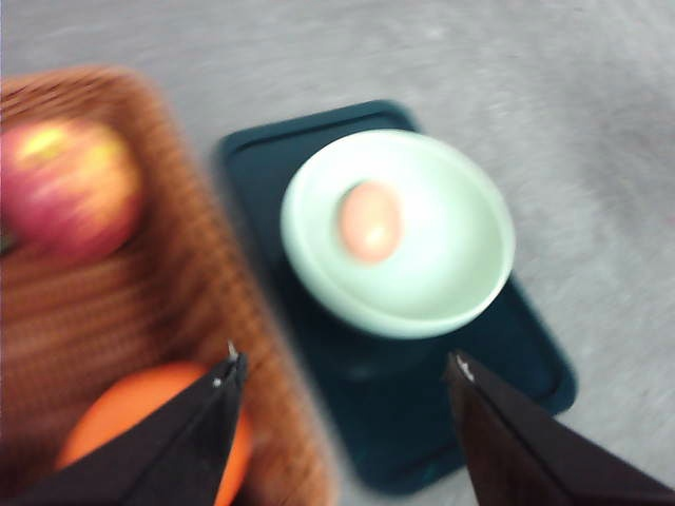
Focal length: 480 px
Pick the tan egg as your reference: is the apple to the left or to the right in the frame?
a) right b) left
b) left
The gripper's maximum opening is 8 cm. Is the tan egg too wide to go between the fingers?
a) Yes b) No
b) No
